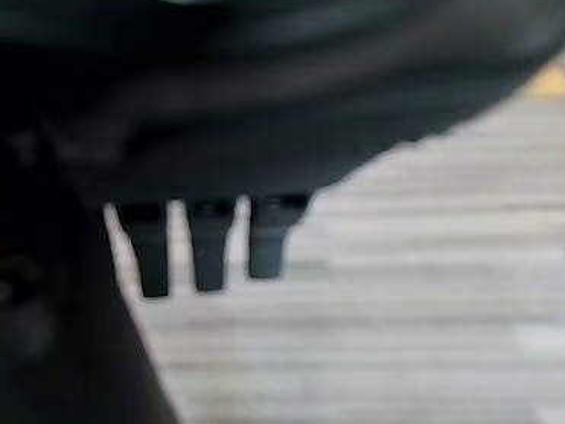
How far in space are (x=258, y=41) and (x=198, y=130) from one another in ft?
0.04

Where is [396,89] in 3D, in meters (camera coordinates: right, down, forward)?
(0.013, -0.014, 0.061)

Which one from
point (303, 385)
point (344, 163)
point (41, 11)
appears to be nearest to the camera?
point (41, 11)

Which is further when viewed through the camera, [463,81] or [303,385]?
[303,385]

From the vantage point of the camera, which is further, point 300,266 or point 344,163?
point 300,266

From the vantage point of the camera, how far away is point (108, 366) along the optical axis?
65 mm

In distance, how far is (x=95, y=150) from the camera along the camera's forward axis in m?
0.06

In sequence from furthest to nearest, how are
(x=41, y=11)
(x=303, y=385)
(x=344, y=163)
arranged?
(x=303, y=385), (x=344, y=163), (x=41, y=11)

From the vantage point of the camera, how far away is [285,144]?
0.07m

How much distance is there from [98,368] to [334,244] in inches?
25.74

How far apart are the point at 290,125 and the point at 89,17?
2.7 centimetres

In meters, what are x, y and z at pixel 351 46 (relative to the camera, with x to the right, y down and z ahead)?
(0.007, -0.018, 0.056)

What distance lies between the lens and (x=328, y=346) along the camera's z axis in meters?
0.63

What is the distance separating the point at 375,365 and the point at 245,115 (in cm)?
61.9

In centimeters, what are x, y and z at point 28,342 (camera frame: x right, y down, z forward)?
(-3.3, 1.7, 5.4)

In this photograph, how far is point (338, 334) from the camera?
25.27 inches

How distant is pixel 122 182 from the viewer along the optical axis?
2.58 inches

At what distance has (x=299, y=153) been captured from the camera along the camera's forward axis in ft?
0.22

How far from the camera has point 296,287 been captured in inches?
26.40

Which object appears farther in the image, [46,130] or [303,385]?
[303,385]

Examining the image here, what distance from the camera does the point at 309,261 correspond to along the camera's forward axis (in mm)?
692

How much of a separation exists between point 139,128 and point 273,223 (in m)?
0.07
